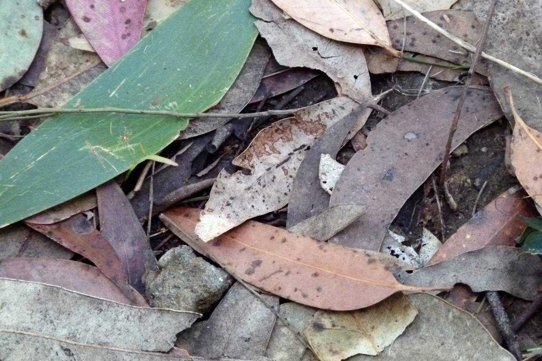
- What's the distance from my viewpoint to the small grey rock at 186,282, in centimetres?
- 31.9 centimetres.
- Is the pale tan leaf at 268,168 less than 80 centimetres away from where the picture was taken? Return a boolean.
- True
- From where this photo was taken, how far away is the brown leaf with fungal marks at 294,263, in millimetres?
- Close to 319 millimetres.
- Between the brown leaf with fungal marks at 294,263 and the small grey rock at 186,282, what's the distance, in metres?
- roughly 0.046 metres
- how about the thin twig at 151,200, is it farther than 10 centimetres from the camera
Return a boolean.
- True
